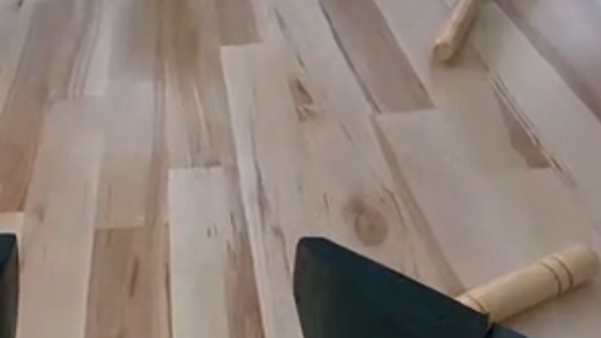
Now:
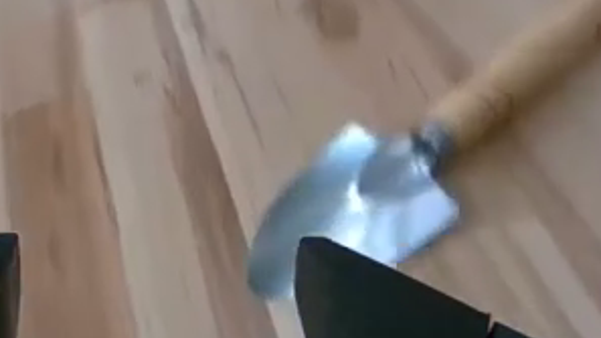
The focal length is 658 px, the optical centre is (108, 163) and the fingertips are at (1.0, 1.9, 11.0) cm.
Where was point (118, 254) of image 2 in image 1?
out of view
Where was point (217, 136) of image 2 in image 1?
[262, 291]
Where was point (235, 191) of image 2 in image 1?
[269, 336]
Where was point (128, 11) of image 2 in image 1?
[210, 176]
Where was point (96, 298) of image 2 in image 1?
out of view
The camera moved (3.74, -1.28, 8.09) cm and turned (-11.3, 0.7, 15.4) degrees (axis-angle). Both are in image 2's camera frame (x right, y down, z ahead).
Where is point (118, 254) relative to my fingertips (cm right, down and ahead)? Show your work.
Same point in image 1: out of view, so can't triangulate
Estimated depth ≈ 24.2 cm
Right of the camera = (x - centre x) * depth / focal length = (118 - 108) * 24.2 / 658 = 0.4 cm
Down from the camera = (y - centre y) * depth / focal length = (254 - 163) * 24.2 / 658 = 3.3 cm
From the fingertips = (right, down, depth) - fingertips = (0.4, 3.3, 24.2) - (1.0, 1.9, 11.0) = (-0.6, 1.4, 13.2) cm
Would the fingertips close on that exact spot? no
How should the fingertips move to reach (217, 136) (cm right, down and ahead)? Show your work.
Same point in image 1: (262, 291)
Lens distortion: small
With the camera's turn undone = (262, 291) rotated by (11.3, -0.7, -15.4) degrees = (263, 118)
Shift in x = 263 - 217 = 46 px
Pixels from centre = 263 - 108 = 155 px
Depth = (focal length * move right - pixels from centre * move ahead) / shift = (658 * 3.74 - 155 * 8.09) / 46 = (2460.92 - 1253.95) / 46 = 1206.97 / 46 = 26.2 cm
Right of the camera = (x - centre x) * depth / focal length = (217 - 108) * 26.2 / 658 = 4.3 cm
Down from the camera = (y - centre y) * depth / focal length = (136 - 163) * 26.2 / 658 = -1.1 cm
From the fingertips = (right, down, depth) - fingertips = (4.3, -1.1, 26.2) - (1.0, 1.9, 11.0) = (3.3, -3.0, 15.2) cm
Would the fingertips close on that exact spot? no
